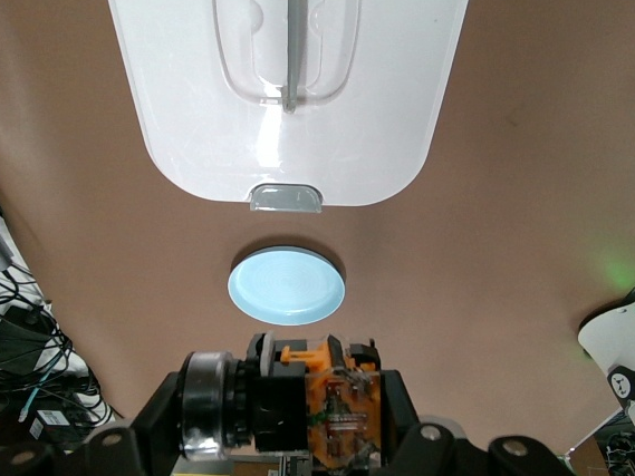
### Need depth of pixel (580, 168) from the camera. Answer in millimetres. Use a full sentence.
From the viewpoint of this photo, pixel (580, 168) is 546 millimetres away.

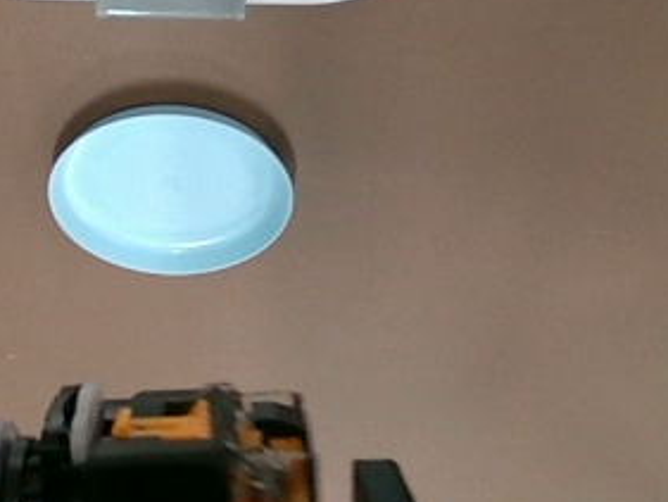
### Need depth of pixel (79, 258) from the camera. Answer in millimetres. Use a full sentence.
From the viewpoint of this photo, pixel (79, 258) is 764 millimetres away.

